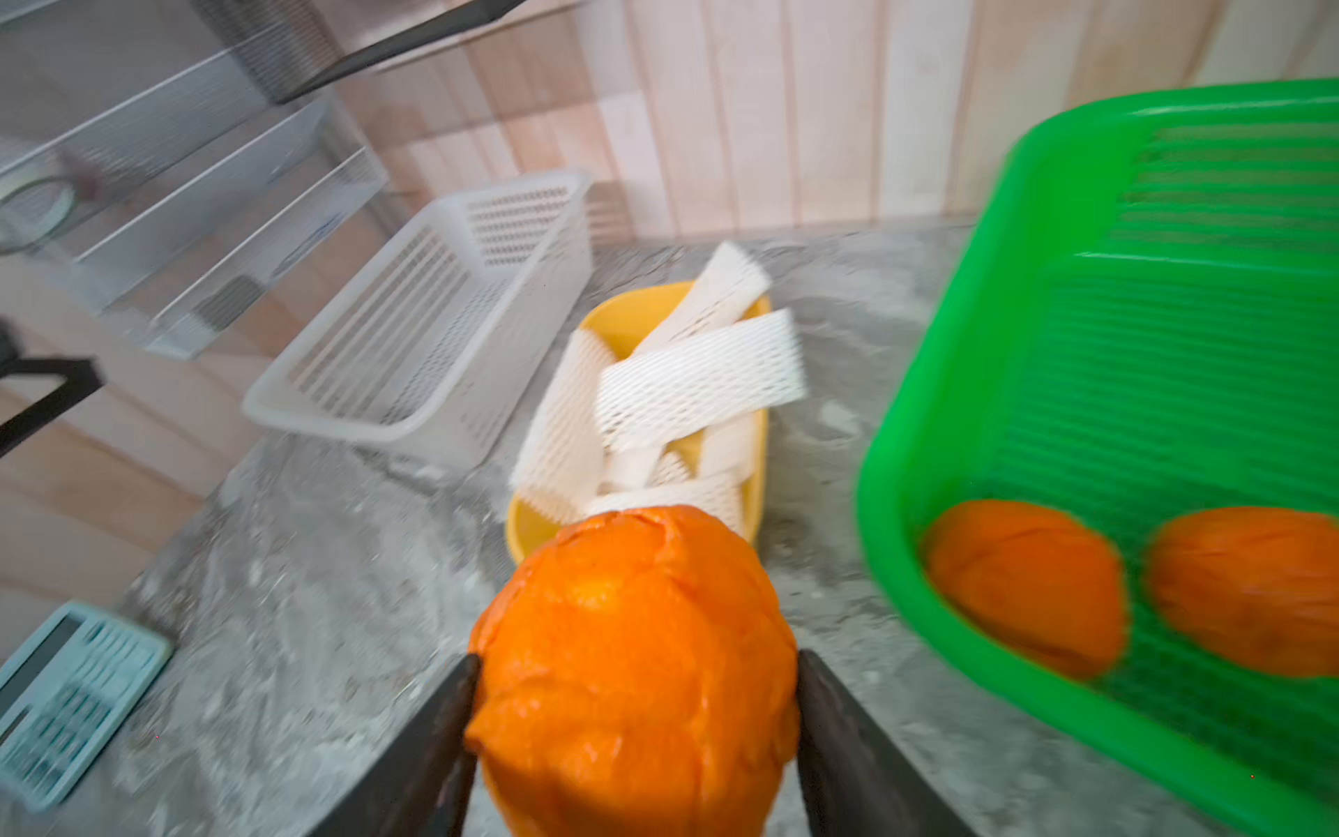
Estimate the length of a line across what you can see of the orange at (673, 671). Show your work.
True span ≈ 5.8 cm
Endpoints: (482, 671), (796, 671)
Span in pixels = 796 - 482 = 314 px
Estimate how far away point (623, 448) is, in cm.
34.4
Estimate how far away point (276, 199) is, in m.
0.59
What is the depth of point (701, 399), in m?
0.32
